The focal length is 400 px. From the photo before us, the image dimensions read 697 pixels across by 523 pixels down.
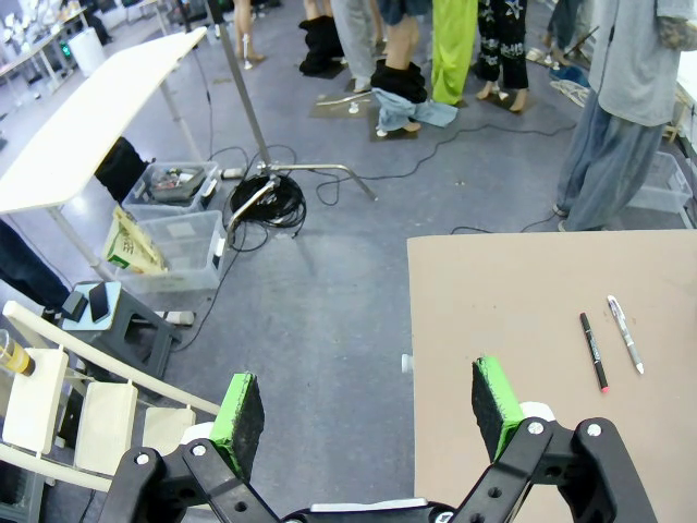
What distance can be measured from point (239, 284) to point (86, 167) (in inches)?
36.17

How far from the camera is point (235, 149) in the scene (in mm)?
2429

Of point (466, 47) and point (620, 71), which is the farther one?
point (466, 47)

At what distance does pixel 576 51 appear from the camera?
8.776 ft

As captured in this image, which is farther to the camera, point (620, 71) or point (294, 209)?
point (294, 209)

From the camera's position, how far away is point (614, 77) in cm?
93.4

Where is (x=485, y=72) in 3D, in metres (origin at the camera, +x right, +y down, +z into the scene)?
(0.910, -1.287, 2.294)

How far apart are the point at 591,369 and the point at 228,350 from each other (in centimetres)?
140.8

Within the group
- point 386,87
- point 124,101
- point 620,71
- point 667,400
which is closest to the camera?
point 667,400

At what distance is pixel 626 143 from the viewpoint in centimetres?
110.3

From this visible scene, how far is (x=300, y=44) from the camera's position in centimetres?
336.5

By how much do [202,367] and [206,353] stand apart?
67 mm

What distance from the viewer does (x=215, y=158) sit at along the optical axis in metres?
2.413

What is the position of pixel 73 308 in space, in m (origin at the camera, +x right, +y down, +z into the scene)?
(-1.011, 0.156, 1.204)

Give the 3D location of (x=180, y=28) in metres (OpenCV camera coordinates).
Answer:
(-2.203, -3.121, 4.200)

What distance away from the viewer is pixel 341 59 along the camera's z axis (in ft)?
9.416

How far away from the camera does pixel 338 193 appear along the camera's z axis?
2043 mm

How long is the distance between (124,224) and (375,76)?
152.1 centimetres

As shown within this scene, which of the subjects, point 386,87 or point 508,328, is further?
point 386,87

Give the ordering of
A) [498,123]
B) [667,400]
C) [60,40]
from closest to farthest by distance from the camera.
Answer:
[667,400] < [498,123] < [60,40]

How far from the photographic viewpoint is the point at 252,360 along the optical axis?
5.081ft

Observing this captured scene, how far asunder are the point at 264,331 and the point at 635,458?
1.434 metres

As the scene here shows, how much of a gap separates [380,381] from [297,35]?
352.8cm
